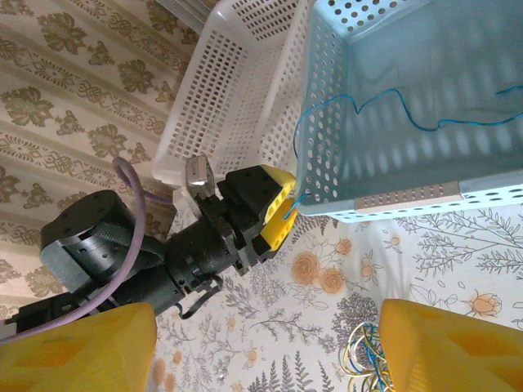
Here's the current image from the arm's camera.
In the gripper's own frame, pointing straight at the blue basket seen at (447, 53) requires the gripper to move up.
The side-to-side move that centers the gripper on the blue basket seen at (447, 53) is 19.9 cm to the right.
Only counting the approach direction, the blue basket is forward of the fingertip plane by 30.2 cm.
